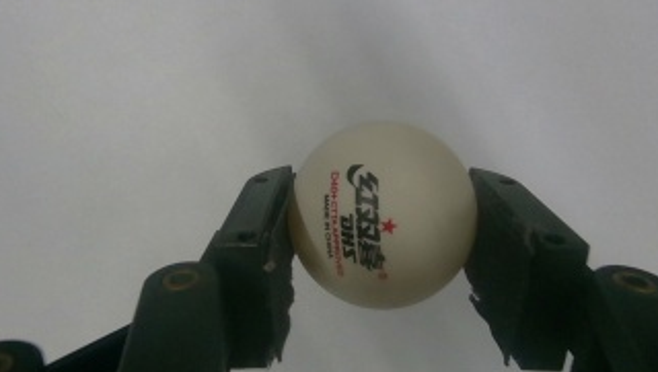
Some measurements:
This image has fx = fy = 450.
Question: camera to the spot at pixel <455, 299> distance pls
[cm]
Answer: approximately 22.1 centimetres

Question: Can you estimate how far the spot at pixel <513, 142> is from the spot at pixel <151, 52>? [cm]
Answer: approximately 18.8 centimetres

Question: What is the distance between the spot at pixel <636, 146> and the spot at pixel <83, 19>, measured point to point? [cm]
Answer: approximately 29.4 centimetres

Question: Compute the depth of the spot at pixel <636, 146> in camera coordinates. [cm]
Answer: approximately 24.2 centimetres

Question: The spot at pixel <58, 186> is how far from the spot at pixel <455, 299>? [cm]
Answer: approximately 19.4 centimetres

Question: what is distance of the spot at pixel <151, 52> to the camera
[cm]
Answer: approximately 21.5 centimetres

